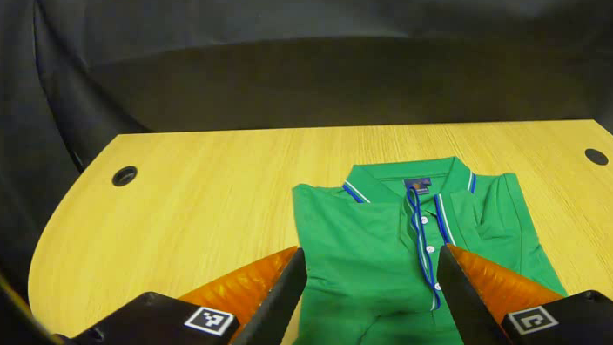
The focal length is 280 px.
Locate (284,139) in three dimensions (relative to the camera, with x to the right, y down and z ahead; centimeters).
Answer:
(-3.7, -5.8, 44.5)

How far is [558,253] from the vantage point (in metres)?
0.189

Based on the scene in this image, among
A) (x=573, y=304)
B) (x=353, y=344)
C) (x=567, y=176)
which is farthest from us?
(x=567, y=176)

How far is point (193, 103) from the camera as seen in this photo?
0.450 m

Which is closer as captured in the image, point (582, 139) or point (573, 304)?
point (573, 304)

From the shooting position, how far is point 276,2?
1.035 ft

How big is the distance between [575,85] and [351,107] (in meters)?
0.430

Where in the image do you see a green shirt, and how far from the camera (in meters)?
(380, 257), 0.250 meters

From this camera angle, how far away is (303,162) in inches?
15.59

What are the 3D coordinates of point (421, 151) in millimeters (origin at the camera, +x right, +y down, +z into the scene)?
(165, -34, 377)

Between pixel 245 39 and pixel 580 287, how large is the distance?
1.772ft

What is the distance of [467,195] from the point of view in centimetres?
27.6

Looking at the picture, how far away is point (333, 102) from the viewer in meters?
0.421

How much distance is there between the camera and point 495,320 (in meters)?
0.067

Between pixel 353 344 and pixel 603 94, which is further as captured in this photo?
pixel 603 94

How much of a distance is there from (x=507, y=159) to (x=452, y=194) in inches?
5.60

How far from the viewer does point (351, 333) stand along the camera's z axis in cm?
18.9

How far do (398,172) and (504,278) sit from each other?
0.255 meters
